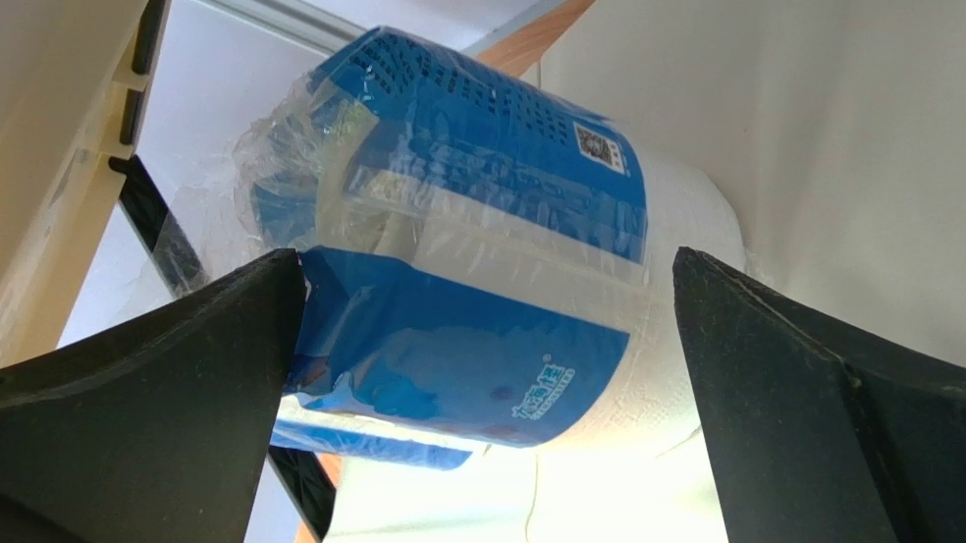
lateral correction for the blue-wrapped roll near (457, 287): 0.6 centimetres left.
